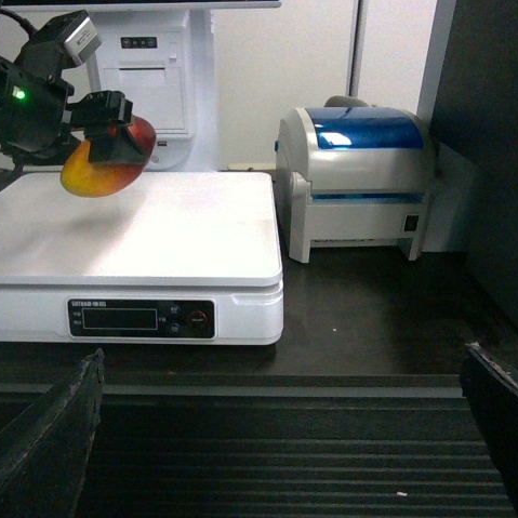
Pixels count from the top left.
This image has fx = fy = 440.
(1) how far the scale from gripper fingers
A: 834 mm
B: 1810 mm
C: 384 mm
Solution: C: 384 mm
(2) Quick one: fingertip distance to the mango?
A: 689 mm
B: 76 mm
C: 331 mm
D: 159 mm
Solution: C: 331 mm
